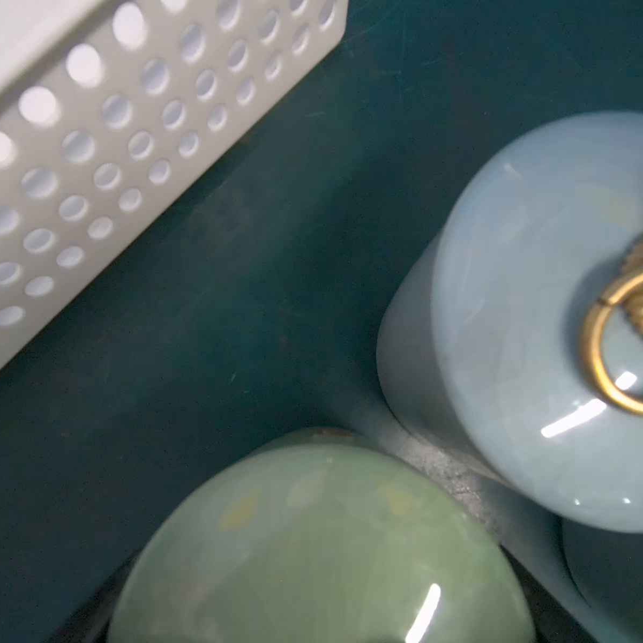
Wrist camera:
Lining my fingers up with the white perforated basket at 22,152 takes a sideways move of 7.4 centimetres left.
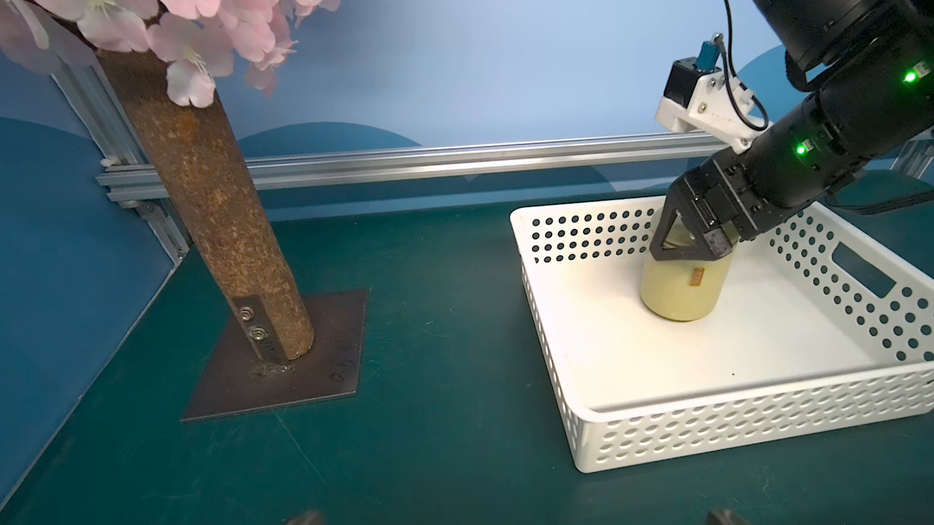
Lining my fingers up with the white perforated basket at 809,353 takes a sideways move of 27.4 centimetres right.
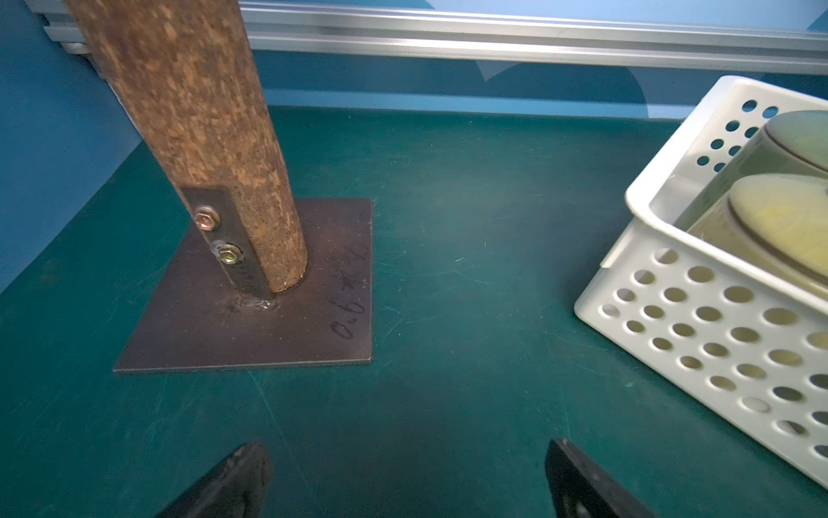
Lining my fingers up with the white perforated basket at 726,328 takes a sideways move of 14.5 centimetres right.
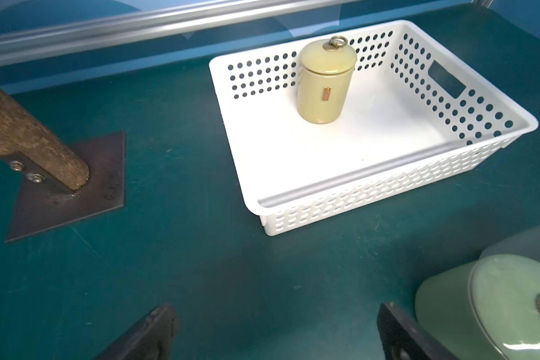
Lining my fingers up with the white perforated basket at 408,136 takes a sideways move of 20.2 centimetres right.
